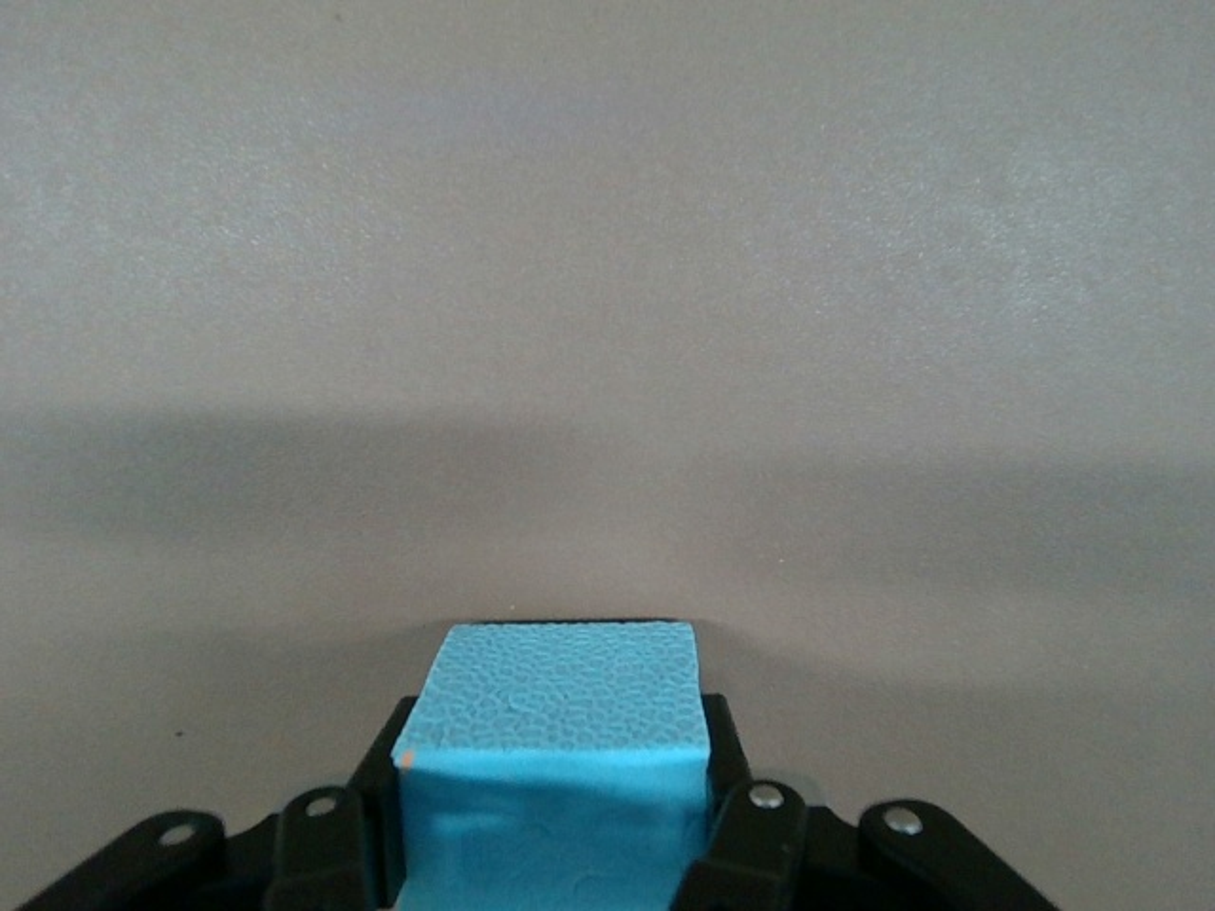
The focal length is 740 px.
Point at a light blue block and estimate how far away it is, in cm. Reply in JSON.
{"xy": [551, 754], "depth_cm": 12.2}
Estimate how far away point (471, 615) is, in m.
0.187
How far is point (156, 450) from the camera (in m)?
0.182
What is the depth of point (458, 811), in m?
0.123
